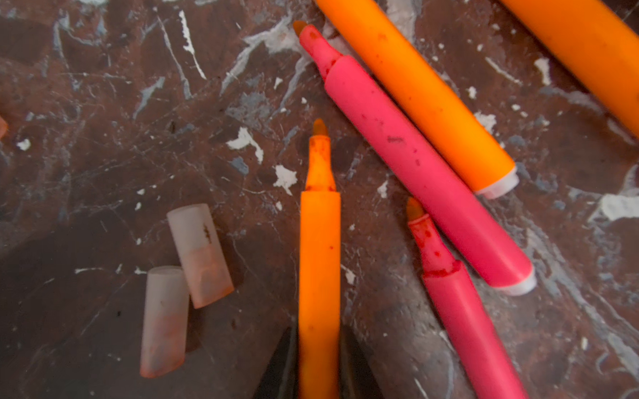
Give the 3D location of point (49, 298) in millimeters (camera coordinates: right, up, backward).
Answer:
(-124, -43, -110)

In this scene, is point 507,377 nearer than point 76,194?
Yes

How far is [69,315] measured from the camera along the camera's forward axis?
0.109 m

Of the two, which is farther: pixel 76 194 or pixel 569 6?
pixel 76 194

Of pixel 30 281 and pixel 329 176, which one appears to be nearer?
pixel 329 176

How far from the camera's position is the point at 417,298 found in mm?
95

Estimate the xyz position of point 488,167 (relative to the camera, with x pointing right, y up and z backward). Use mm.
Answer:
(57, 10, -82)

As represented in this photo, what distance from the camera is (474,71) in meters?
0.097

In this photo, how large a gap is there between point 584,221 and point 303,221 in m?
0.105

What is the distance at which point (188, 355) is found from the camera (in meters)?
0.103

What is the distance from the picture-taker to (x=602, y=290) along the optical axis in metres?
0.090

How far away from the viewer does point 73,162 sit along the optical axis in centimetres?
11.2

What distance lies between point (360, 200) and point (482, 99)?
0.199 ft

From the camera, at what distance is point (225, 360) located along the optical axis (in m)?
0.102

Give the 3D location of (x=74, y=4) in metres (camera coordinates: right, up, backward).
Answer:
(-0.116, 0.086, -0.116)

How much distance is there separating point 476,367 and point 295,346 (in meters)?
0.063

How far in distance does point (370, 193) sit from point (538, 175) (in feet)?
0.209

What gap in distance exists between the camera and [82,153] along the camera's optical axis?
0.112 meters

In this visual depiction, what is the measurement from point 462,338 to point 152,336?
114mm

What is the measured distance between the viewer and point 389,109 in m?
0.086

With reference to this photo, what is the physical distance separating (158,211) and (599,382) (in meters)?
0.183
